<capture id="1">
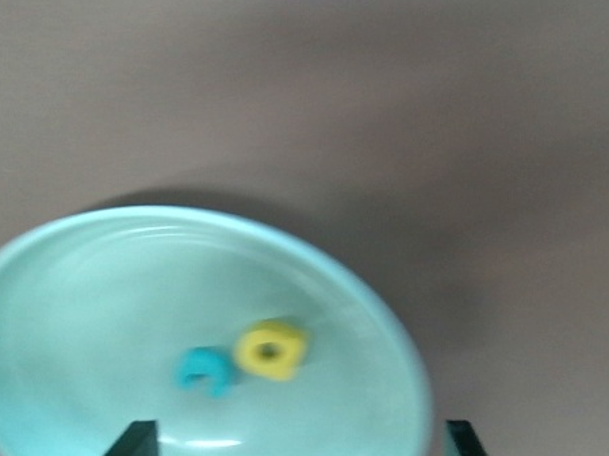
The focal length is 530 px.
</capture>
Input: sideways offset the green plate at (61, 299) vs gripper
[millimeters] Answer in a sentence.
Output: Relative to the jaws, the side-to-side position of the green plate at (61, 299) is 106mm to the left.
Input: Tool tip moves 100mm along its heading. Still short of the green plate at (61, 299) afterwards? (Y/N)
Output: N.
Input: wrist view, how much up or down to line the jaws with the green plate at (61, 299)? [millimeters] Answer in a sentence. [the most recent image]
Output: To line the gripper up with the green plate at (61, 299) in its own frame, it must move 31mm up.
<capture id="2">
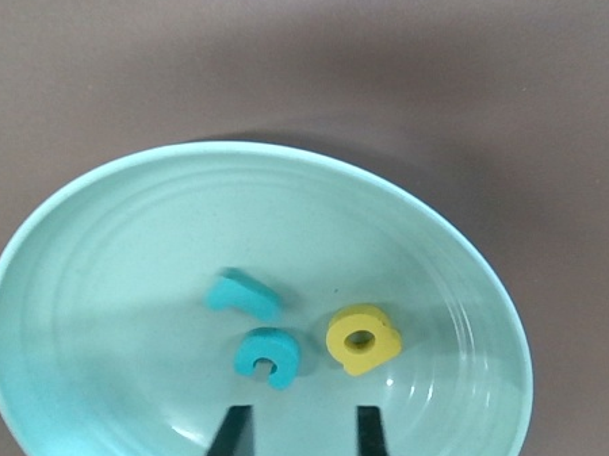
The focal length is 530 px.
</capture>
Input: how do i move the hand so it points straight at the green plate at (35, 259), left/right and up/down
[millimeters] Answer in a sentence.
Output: Before approaching the green plate at (35, 259), the arm must first move 92mm to the left and 53mm up.
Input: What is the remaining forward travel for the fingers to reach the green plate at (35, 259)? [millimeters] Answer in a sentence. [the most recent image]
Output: Projected onto the approach axis, the distance from the fingertips to the green plate at (35, 259) comes to 17mm.
